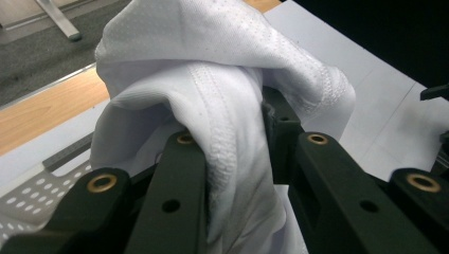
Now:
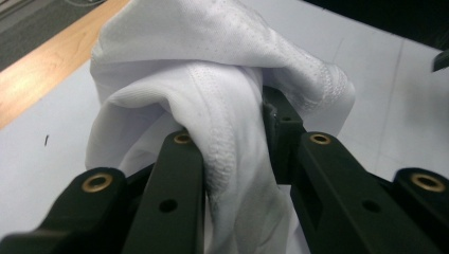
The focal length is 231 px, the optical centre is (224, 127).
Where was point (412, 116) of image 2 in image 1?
[403, 129]
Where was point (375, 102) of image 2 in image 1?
[381, 113]
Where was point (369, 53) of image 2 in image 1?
[387, 84]
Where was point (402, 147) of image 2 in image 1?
[391, 143]
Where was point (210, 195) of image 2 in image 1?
moved
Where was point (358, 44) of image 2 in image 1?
[381, 77]
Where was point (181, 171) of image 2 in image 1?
on the gripper
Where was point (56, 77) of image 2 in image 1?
hidden
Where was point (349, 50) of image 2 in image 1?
[374, 79]
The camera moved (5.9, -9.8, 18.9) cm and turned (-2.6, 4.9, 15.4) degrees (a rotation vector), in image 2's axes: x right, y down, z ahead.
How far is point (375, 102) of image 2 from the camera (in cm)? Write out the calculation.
Match in image 1: (381, 113)
Lens distortion: small
With the camera's turn undone = (381, 113) rotated by (2.6, -4.9, -15.4) degrees = (345, 67)
Shift in y = 67 − 102 = -35 px
Pixels from centre = 67 − 127 = -60 px
Depth = (focal length × move down − pixels from centre × move ahead) / shift = (231 × (-9.8) − (-60) × 18.9) / (-35) = (-2263.8 − (-1134)) / (-35) = -1129.8 / (-35) = 32.3 cm
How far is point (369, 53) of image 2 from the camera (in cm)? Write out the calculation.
Match in image 1: (387, 84)
Lens distortion: small
With the camera's turn undone = (387, 84) rotated by (2.6, -4.9, -15.4) degrees = (344, 38)
Shift in x = 344 − 369 = -25 px
Pixels from centre = 344 − 224 = 120 px
Depth = (focal length × move right − pixels from centre × move ahead) / shift = (231 × 5.9 − 120 × 18.9) / (-25) = (1362.9 − 2268) / (-25) = -905.1 / (-25) = 36.2 cm
